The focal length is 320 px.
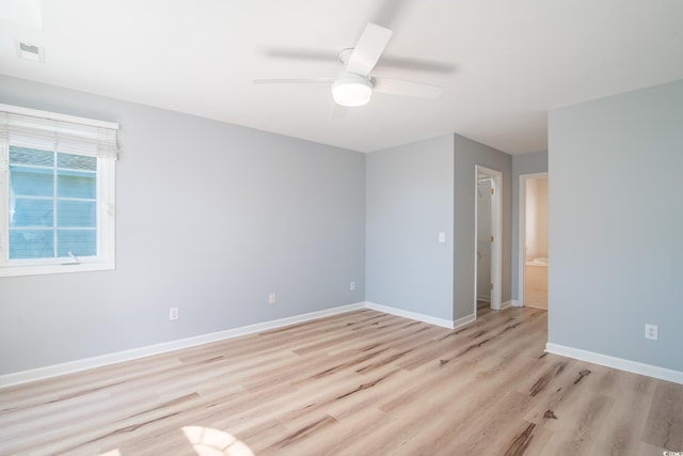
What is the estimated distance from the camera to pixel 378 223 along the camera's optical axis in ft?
16.4

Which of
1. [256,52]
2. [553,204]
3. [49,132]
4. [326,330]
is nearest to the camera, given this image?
[256,52]

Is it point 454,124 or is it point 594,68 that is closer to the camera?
point 594,68

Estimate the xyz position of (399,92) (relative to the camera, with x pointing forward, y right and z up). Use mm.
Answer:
(2307, 414, 964)

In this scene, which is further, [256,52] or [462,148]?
[462,148]

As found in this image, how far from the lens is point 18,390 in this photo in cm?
249

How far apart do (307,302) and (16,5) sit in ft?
12.2

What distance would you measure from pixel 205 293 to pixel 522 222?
15.5 feet

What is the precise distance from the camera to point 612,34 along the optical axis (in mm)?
2002

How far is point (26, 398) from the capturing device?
93.2 inches

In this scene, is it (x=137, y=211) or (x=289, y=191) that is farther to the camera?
(x=289, y=191)

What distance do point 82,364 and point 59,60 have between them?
2467mm

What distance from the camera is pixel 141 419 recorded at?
212 centimetres

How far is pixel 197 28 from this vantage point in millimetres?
1987

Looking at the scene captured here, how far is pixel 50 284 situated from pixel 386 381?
2.92m

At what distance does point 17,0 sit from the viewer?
6.14 ft

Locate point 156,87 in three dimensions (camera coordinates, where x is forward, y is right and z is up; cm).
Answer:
(278, -159, 121)

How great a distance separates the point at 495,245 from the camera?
5.04 metres

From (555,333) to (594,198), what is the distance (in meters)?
1.37

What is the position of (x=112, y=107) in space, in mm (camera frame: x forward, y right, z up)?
(2998, -2116, 1115)

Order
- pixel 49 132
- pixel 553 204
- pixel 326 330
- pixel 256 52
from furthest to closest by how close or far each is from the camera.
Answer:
pixel 326 330 > pixel 553 204 > pixel 49 132 > pixel 256 52

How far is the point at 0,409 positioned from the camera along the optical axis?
223 centimetres

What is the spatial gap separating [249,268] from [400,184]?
239 centimetres
